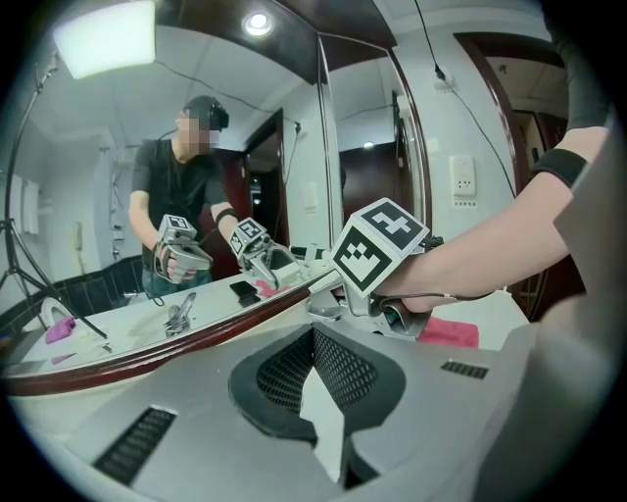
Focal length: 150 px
Taking 60 cm as the threshold, is the point at (268, 307) beyond it from the camera? True or false?
=> false
Taking 60 cm as the threshold, is the point at (285, 317) beyond it from the camera? True or false?
=> false
Taking 240 cm as the threshold, is the point at (287, 209) beyond it from the camera? True or false?
=> false
Taking 17 cm as the threshold, is the point at (293, 330) beyond it from the camera? True or false?
=> false
Taking 200 cm as the threshold, is the point at (237, 188) beyond it from the camera? True or false?
=> false
Taking 40 cm as the threshold, is the point at (263, 323) beyond it from the camera? True or false?
=> false
How far apart, point to point, are the point at (287, 209) and the point at (285, 317) in cm? Reply in plain English.
=> The distance from the point at (287, 209) to the point at (285, 317) is 84.2 cm.
